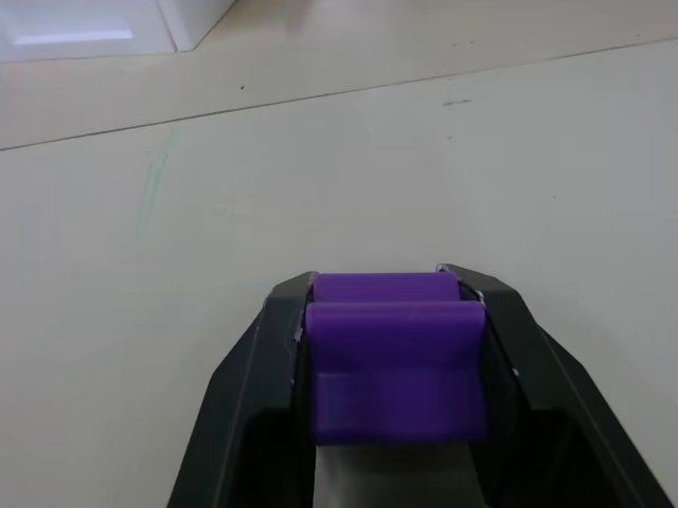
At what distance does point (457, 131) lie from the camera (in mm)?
148

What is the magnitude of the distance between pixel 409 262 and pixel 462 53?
12.5 centimetres

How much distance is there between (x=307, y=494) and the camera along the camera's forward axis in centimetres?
6.5

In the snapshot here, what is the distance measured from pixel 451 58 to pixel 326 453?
172 millimetres

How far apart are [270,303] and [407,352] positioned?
0.025 m

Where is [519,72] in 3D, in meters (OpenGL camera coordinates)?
(0.076, 0.075, -0.172)

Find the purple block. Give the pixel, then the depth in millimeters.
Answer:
(395, 365), 69 millimeters

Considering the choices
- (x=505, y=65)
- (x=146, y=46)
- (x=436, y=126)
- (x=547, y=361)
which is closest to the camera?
(x=547, y=361)

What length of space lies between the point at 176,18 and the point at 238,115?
0.290 feet

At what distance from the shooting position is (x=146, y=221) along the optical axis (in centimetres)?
13.8

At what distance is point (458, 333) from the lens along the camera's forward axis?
0.221 ft

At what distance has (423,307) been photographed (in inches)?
2.68

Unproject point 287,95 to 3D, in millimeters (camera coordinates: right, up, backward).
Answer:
(-22, 67, -178)

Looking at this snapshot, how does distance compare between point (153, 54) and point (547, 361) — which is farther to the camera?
point (153, 54)

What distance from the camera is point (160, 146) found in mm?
164

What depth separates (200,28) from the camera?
0.756ft

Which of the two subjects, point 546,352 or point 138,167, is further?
point 138,167

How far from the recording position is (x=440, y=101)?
16.3 centimetres
